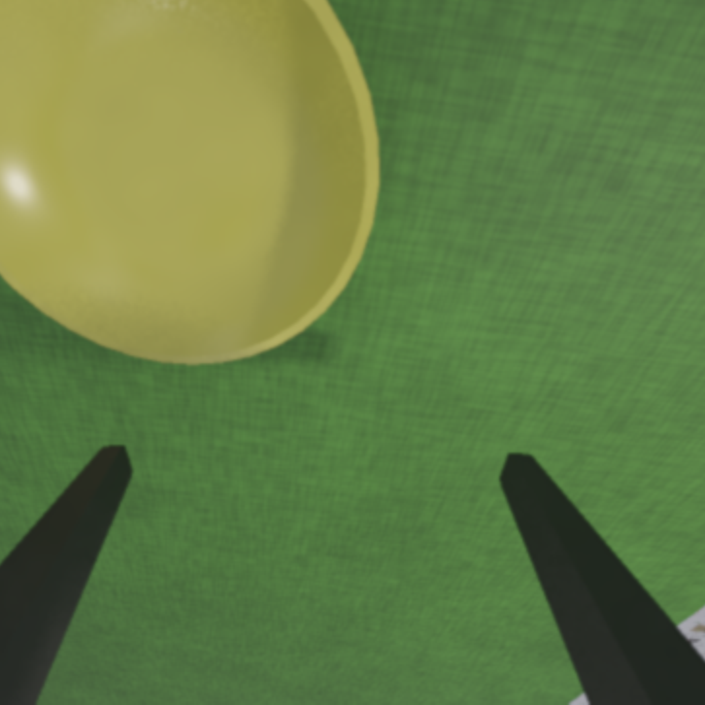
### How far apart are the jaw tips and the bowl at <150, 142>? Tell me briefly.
Estimated at 102 mm.

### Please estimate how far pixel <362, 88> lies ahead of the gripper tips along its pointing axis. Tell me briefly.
Around 26 mm to go.

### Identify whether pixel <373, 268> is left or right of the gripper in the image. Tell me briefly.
Pretty sure it's right.

